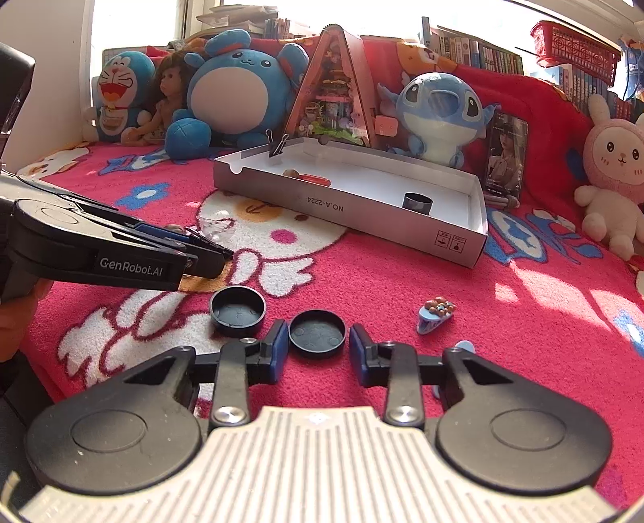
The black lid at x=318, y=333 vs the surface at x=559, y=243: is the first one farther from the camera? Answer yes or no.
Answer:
No.
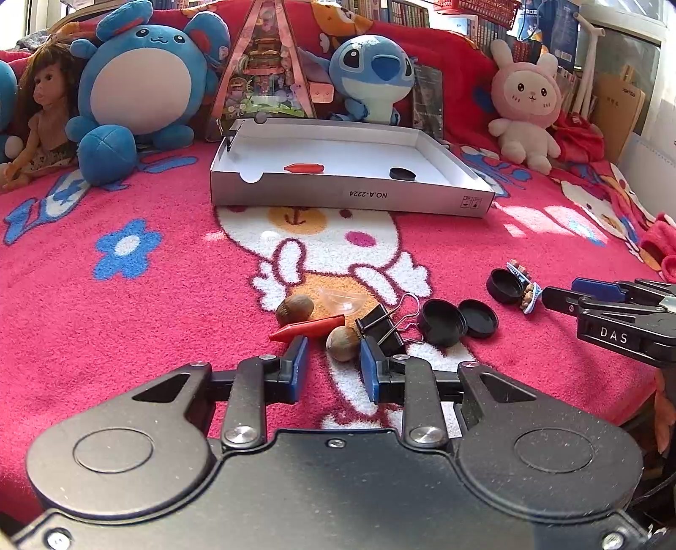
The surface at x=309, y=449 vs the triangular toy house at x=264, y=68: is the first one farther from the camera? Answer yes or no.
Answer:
No.
